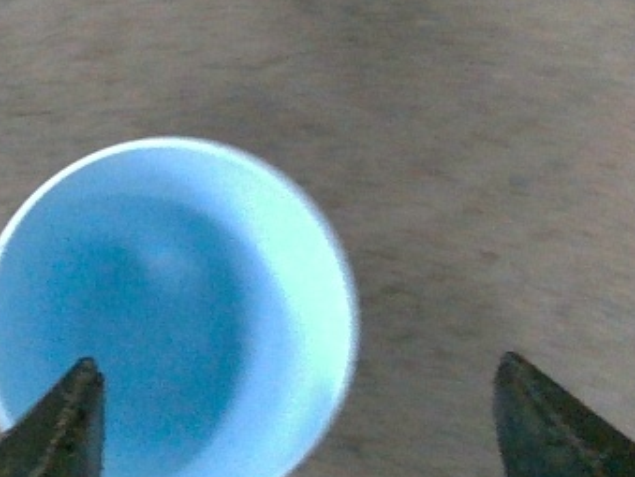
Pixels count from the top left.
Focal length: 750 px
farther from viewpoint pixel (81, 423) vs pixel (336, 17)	Pixel (336, 17).
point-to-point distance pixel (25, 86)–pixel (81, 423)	188 millimetres.
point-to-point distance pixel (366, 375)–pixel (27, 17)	170 millimetres.
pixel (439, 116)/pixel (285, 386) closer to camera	Pixel (285, 386).
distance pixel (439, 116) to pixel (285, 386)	143 millimetres.
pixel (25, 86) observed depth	240 millimetres.
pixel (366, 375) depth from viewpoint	262 millimetres.
